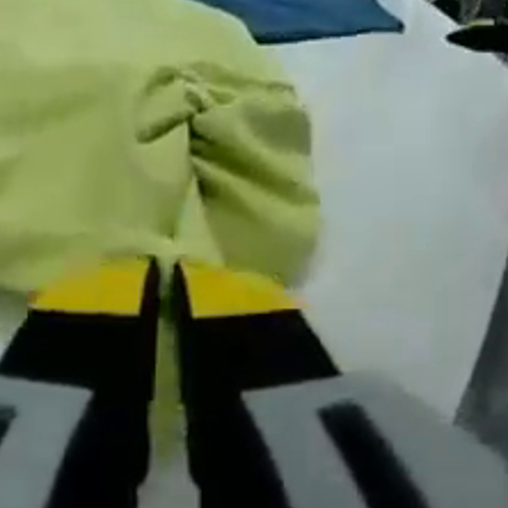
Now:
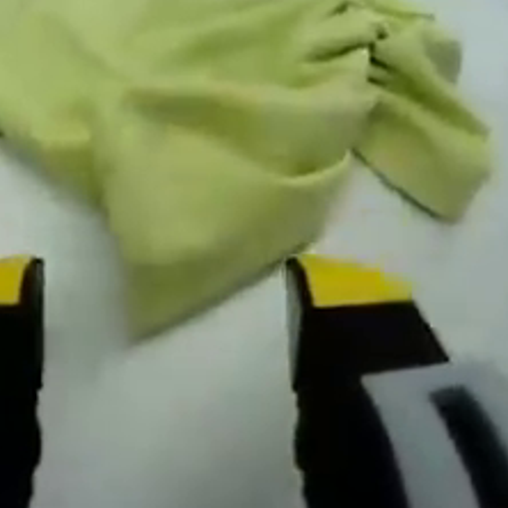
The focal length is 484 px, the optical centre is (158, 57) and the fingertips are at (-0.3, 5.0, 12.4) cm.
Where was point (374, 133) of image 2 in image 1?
[199, 205]
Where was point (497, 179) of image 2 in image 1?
[325, 249]
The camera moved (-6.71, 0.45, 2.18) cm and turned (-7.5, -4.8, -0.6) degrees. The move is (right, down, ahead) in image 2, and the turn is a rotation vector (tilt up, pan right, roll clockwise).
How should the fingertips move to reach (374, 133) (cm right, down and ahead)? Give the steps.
Same point in image 1: (199, 205)
Lens distortion: too large to triangulate
Estimated depth ≈ 20.9 cm
Right of the camera ≈ 10.1 cm
Down from the camera ≈ 3.6 cm
From the fingertips = (right, down, depth) − fingertips = (10.1, 3.6, 20.9) − (-0.3, 5.0, 12.4) = (10.4, -1.4, 8.5) cm
If I closed now, would that point be between the fingertips? no
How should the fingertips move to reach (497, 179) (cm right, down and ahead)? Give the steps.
Same point in image 1: (325, 249)
Lens distortion: too large to triangulate
Estimated depth ≈ 23.2 cm
Right of the camera ≈ 20.4 cm
Down from the camera ≈ 7.4 cm
From the fingertips = (right, down, depth) − fingertips = (20.4, 7.4, 23.2) − (-0.3, 5.0, 12.4) = (20.7, 2.4, 10.8) cm
If I closed now, would that point be between the fingertips? no
